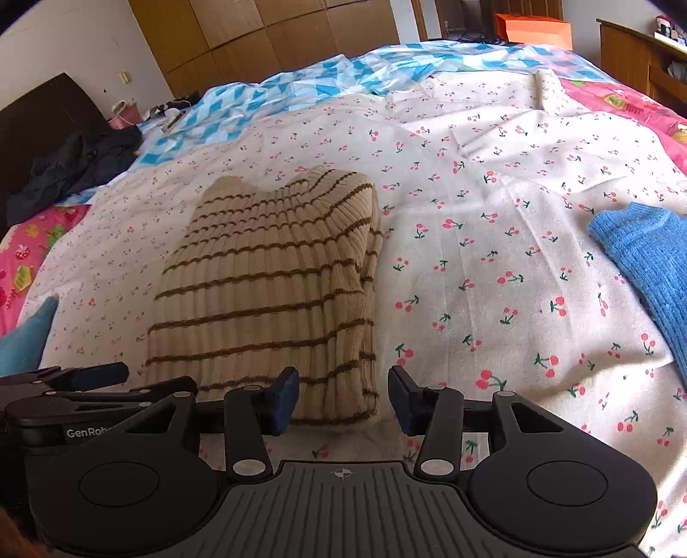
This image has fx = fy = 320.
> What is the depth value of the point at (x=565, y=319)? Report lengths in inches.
I'd say 6.5 inches.
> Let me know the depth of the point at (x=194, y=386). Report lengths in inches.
It's roughly 7.6 inches from the lens.
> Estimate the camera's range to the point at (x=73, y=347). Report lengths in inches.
Approximately 12.0 inches.
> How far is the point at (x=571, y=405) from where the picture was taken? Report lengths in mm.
About 129 millimetres.
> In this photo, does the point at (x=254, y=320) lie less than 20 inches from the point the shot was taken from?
Yes.
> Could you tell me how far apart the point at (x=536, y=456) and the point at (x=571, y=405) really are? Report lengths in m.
Best guess: 0.110 metres.
